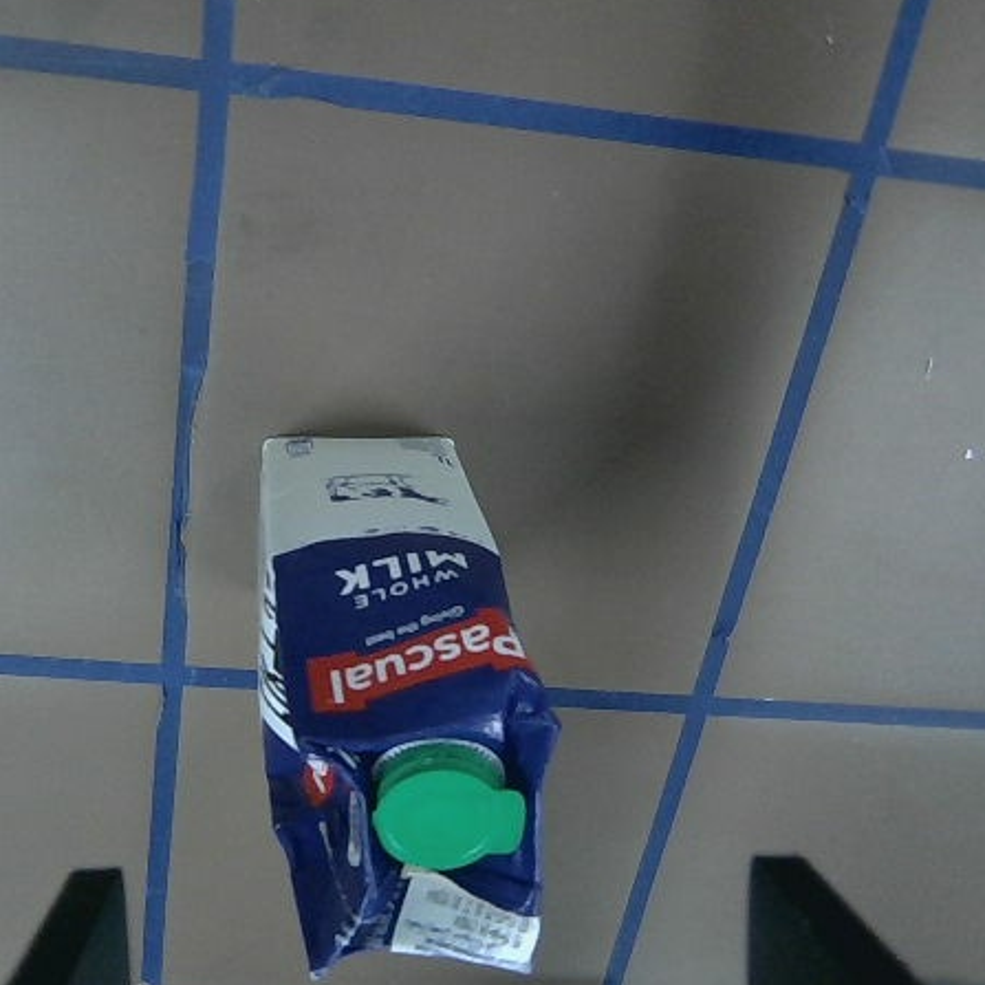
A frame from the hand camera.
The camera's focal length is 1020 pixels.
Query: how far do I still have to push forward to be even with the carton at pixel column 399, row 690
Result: 8.9 cm
